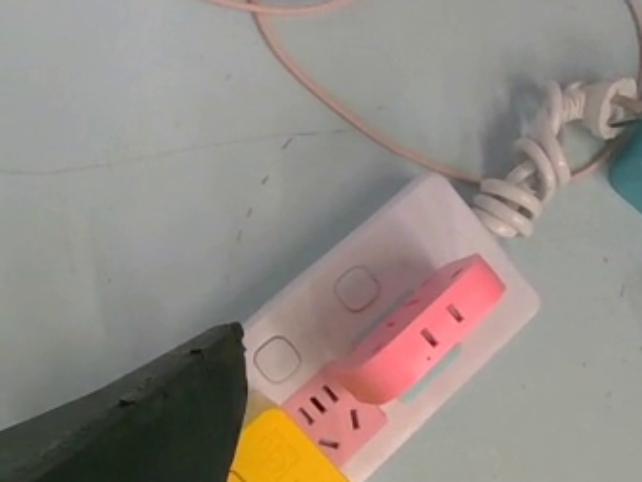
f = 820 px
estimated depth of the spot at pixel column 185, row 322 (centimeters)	35.4
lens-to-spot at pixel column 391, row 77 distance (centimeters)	38.2
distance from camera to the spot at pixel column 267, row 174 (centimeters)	36.7
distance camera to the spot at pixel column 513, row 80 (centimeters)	39.2
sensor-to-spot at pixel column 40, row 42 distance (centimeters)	36.0
